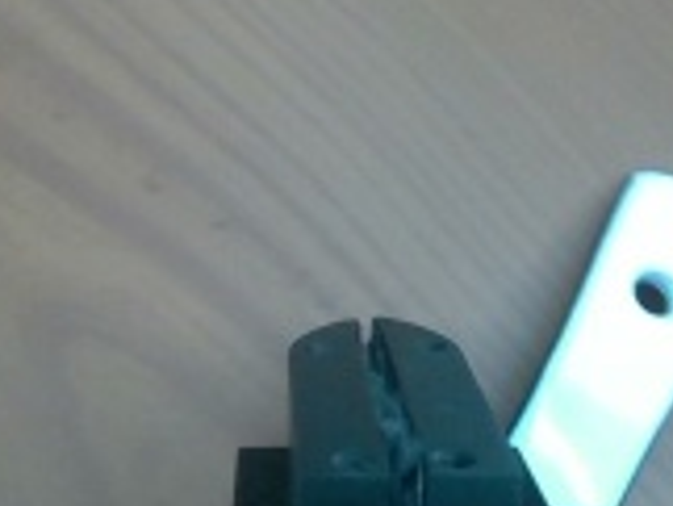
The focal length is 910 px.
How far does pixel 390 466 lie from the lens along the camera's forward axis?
0.076 metres

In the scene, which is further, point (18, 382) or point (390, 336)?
point (18, 382)

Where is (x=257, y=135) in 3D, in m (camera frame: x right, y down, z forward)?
(-0.011, -0.016, 0.129)

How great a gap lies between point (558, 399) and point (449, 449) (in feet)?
0.128

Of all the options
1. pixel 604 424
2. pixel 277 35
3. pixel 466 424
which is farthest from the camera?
pixel 277 35

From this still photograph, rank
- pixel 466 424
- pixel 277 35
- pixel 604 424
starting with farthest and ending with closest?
pixel 277 35
pixel 604 424
pixel 466 424

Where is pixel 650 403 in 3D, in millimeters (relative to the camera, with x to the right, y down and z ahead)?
(40, 19, 116)

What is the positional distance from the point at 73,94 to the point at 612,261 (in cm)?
7.9

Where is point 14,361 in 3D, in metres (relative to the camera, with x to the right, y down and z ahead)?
(-0.043, 0.015, 0.119)

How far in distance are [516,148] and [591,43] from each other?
0.020 metres

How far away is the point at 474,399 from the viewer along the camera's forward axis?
85mm

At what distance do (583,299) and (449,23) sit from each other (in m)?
0.044

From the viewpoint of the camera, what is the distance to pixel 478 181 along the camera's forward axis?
0.127m

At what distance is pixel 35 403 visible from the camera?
117 mm

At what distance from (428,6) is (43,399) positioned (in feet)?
0.255

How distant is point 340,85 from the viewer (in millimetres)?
132

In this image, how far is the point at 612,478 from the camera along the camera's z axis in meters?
0.111

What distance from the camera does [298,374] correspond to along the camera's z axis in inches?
3.51

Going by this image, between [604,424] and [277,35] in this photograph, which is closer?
[604,424]

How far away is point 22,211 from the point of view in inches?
4.96

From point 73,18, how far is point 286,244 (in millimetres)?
48

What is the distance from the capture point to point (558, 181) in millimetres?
127
